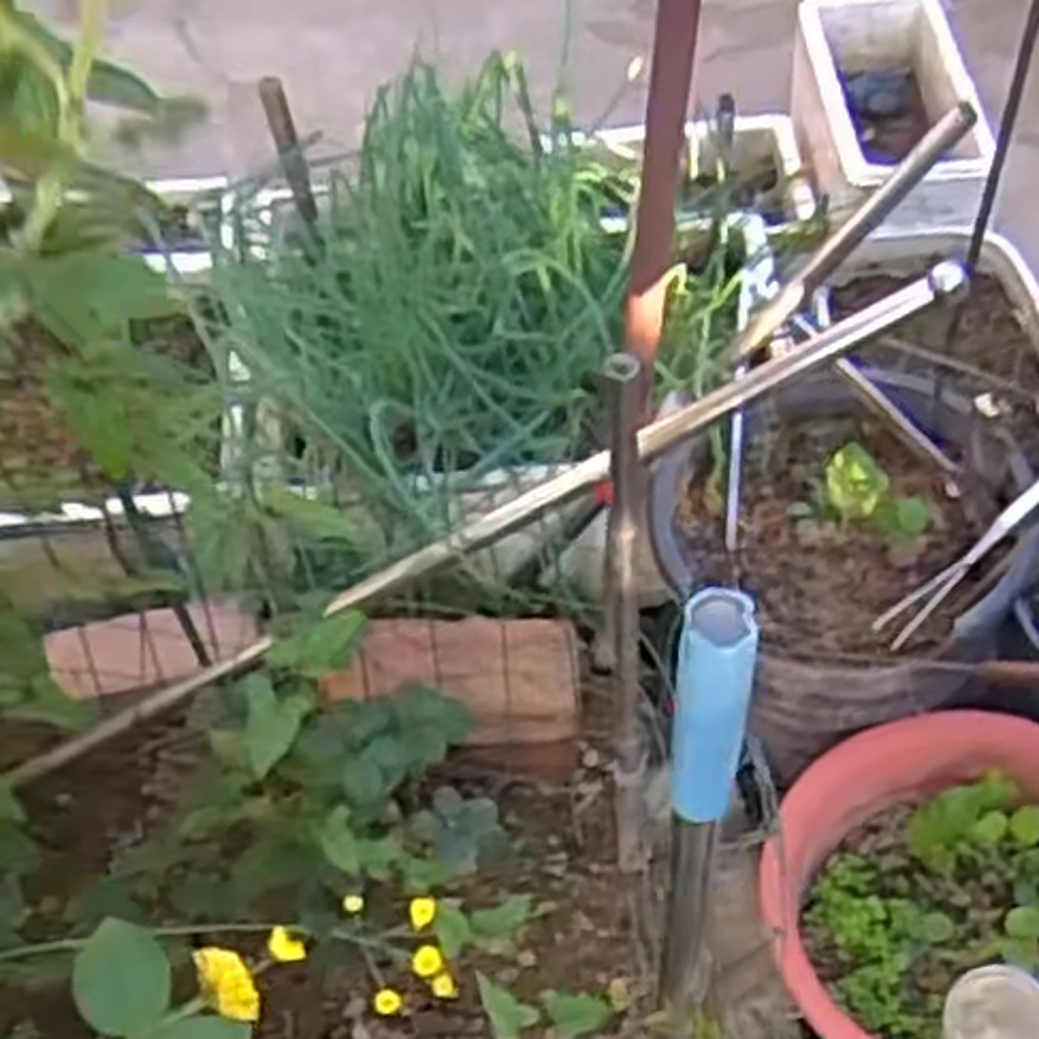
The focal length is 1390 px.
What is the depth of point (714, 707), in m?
0.488
